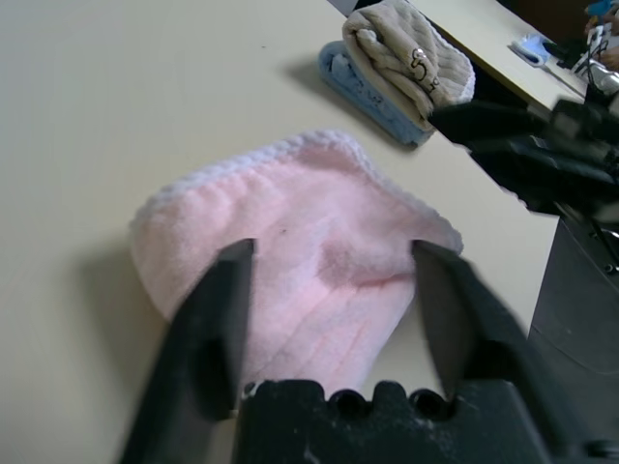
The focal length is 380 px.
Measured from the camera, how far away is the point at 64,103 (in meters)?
0.262

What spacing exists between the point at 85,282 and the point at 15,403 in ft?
0.197

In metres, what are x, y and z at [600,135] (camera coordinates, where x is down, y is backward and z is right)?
(-0.063, -0.241, 0.186)

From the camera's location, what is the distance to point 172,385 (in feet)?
0.226

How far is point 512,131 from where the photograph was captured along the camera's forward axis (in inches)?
10.36

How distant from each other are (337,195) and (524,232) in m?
0.313

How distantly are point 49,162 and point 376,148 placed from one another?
0.976 feet

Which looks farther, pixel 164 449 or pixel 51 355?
pixel 51 355

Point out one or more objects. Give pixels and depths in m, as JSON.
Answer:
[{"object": "towel", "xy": [290, 242], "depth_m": 0.195}]

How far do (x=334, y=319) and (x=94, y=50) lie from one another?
29.7cm

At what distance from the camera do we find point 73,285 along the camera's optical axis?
0.190 meters

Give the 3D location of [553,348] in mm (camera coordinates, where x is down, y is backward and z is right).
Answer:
(440, -1457, 944)

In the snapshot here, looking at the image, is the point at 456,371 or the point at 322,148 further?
the point at 322,148

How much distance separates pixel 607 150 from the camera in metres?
0.238

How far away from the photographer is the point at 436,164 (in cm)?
44.7

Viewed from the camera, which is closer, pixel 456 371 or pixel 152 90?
pixel 456 371

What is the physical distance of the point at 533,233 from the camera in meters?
0.443

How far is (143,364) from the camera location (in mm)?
181
